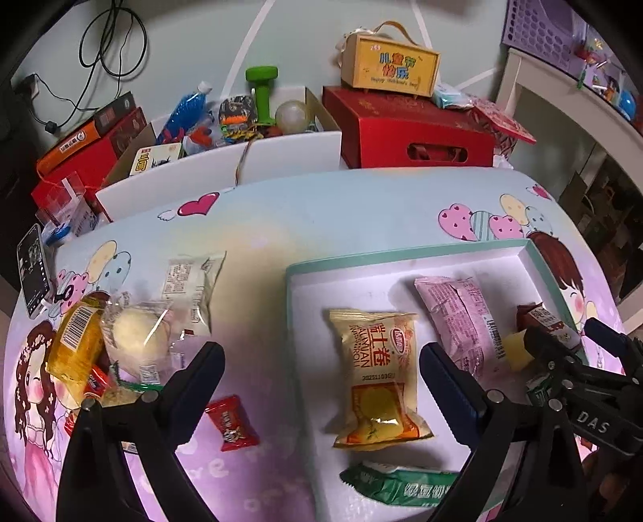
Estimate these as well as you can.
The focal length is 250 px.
> Looking at this photo, what's the depth of pixel (459, 429)? Roughly is fine.
Estimated at 65 mm.
> Range to pixel (130, 178)? Roughly is fine.
Around 267 mm.
> Find the distance between pixel (412, 136) and the camera. Roughly is fine.
It's about 359 mm away.
> What distance separates pixel (282, 463) from the camera? Roughly is fine.
Pixel (282, 463) sits about 137 mm away.
> From where the camera is, is pixel (522, 372) the more distant one compared to pixel (419, 75)? Yes or no?
No.
> Tell me the distance from the viewpoint to pixel (441, 352). Roughly is fine.
Depth: 95 mm.
> Work out how far pixel (441, 352) is from pixel (282, 463). Roughly is fine.
They're about 135 mm apart.
> distance pixel (522, 372) and pixel (412, 136)
Roughly is fine.
That's roughly 389 mm.
